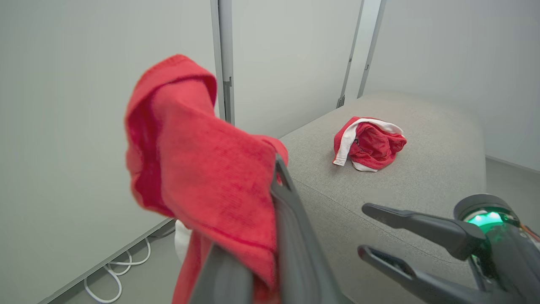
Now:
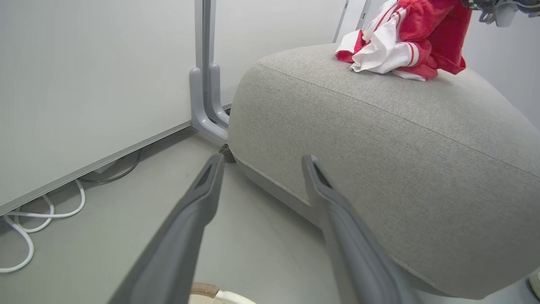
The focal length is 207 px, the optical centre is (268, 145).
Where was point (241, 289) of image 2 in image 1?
out of view
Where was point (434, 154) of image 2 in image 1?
[367, 237]
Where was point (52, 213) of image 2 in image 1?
[131, 262]
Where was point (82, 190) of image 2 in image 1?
[148, 244]
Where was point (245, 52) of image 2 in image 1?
[260, 126]
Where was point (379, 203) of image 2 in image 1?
[342, 265]
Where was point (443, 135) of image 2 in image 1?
[373, 223]
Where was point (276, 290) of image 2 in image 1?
out of view
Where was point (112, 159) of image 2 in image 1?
[168, 221]
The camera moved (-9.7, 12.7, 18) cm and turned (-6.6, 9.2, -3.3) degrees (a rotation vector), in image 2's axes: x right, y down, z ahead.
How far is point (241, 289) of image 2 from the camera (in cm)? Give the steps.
Same point in image 1: out of view, so can't triangulate
Depth ≈ 37.7 cm
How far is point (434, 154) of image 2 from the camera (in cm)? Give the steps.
Same point in image 1: (367, 237)
Lens distortion: small
Without the rotation = (367, 237) rotated by (6.6, -9.2, 3.3) degrees = (321, 209)
Shift in x = 321 - 434 = -113 px
Pixels from centre = 321 - 268 = 53 px
Depth = (focal length * move right - pixels from centre * move ahead) / shift = (207 * (-9.7) - 53 * 18) / (-113) = (-2007.9 - 954) / (-113) = -2961.9 / (-113) = 26.2 cm
